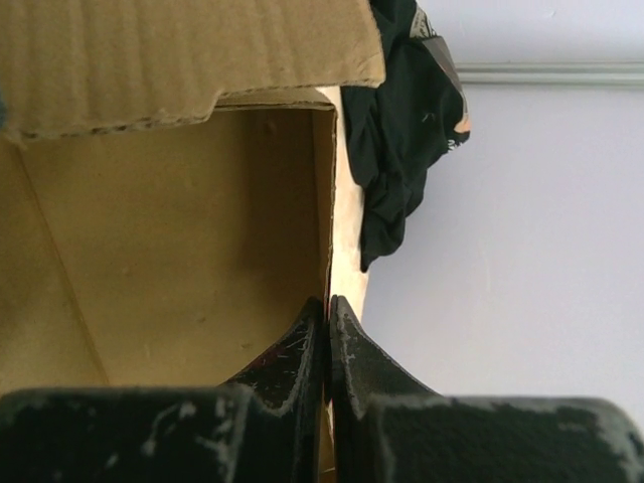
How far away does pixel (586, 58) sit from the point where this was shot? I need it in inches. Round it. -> 26 in.
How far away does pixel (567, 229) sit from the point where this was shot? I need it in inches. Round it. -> 24 in.
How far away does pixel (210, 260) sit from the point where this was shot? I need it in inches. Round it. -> 6 in.
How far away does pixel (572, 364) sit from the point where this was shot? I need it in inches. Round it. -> 22 in.
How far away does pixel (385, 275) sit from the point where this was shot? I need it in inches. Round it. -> 27 in.
